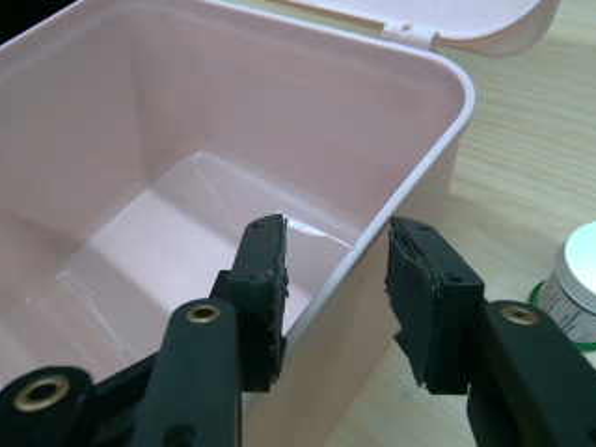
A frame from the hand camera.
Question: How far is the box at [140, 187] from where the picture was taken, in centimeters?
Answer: 29.8 centimeters.

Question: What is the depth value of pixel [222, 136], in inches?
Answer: Looks like 11.4 inches.

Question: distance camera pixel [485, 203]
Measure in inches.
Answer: 9.9 inches from the camera.

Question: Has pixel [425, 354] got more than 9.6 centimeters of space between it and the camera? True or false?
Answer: false

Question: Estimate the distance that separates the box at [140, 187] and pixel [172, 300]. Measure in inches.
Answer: I'd say 3.9 inches.

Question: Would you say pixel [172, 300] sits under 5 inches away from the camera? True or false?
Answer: false

